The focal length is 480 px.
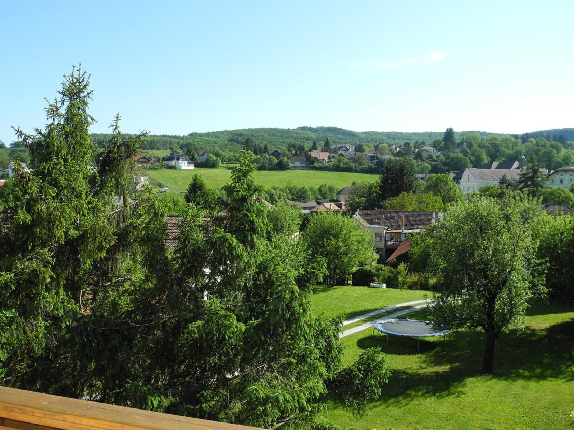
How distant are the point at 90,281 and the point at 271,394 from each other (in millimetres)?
5030

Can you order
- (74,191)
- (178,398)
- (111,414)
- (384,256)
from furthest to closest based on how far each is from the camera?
(384,256) → (74,191) → (178,398) → (111,414)

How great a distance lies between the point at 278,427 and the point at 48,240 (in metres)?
5.46

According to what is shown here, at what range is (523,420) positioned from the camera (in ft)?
50.0

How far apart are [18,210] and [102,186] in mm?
1960

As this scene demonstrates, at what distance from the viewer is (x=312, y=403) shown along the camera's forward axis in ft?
29.0

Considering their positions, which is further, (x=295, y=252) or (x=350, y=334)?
(x=350, y=334)

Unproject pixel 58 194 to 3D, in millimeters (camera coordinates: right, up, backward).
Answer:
(-4575, 419, -9386)

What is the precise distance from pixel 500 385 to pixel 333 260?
19484 mm

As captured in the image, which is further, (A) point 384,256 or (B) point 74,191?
(A) point 384,256

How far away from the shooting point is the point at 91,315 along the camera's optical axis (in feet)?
27.8

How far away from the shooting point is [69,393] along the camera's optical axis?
334 inches

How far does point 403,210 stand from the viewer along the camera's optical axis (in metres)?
57.1

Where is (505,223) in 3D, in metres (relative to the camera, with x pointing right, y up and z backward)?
(8.26, -0.31, -18.57)

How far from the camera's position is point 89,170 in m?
10.2

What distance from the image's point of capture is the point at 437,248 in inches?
776

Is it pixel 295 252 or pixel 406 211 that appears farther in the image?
pixel 406 211

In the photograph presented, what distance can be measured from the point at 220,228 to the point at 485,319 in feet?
46.2

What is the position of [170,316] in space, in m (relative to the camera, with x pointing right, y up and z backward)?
(-2.07, -1.80, -8.43)

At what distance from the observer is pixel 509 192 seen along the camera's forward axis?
20.3 m

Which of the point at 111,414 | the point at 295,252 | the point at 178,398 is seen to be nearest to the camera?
the point at 111,414

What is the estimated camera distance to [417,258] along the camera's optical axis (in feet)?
111

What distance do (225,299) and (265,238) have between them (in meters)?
1.40
